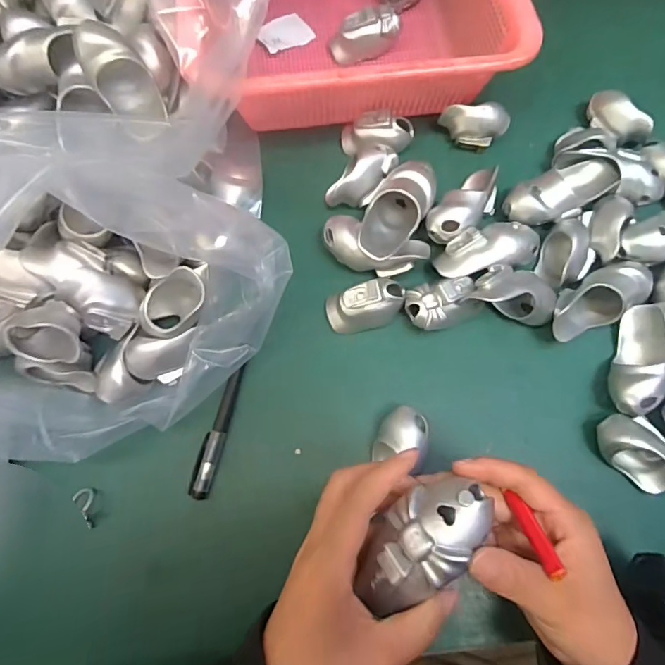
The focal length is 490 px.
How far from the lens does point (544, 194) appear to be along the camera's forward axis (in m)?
0.361

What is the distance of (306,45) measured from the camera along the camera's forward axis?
0.444 metres

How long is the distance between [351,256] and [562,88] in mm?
286

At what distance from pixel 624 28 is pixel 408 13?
0.742 feet

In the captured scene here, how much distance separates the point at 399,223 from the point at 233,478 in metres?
0.224

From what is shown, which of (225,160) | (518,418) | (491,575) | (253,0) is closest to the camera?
(491,575)

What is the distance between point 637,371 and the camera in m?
0.332

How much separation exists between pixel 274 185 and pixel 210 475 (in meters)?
0.228

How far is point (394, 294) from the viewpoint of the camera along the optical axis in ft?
1.156

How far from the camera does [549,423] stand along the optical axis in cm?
34.8

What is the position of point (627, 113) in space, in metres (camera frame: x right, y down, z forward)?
(0.243, -0.181, 0.382)

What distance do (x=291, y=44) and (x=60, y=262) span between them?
28.0 cm

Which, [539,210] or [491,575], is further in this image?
[539,210]

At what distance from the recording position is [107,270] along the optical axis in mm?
347

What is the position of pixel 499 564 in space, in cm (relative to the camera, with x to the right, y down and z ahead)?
(7.6, 10.4, 22.3)

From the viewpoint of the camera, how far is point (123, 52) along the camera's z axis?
0.341 meters

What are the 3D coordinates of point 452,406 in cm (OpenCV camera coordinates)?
(8.9, 5.4, 36.0)

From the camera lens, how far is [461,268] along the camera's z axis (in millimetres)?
355

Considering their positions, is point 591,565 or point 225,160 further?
point 225,160

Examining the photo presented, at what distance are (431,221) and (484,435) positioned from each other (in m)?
0.163

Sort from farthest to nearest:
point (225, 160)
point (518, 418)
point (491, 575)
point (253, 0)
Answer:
point (225, 160), point (518, 418), point (253, 0), point (491, 575)

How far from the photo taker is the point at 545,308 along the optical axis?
1.121 ft
